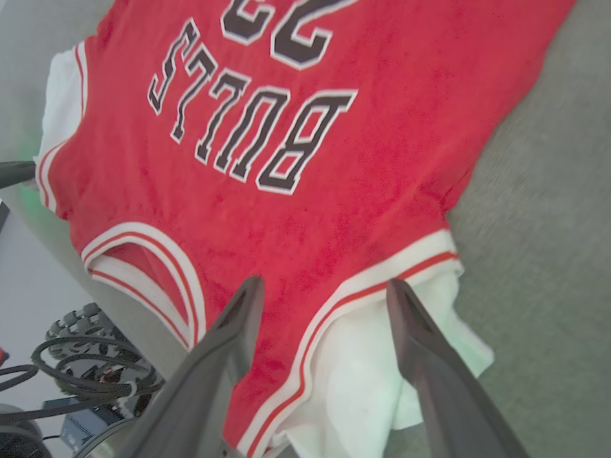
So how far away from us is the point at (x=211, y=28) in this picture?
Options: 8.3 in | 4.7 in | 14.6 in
8.3 in
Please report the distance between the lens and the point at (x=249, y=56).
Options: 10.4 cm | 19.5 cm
19.5 cm
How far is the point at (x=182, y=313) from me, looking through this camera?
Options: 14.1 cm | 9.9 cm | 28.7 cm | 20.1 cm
20.1 cm
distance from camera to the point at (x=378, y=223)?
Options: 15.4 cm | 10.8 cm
15.4 cm
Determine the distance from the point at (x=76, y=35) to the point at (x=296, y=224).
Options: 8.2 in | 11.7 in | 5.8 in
11.7 in
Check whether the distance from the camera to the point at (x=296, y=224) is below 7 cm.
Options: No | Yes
No
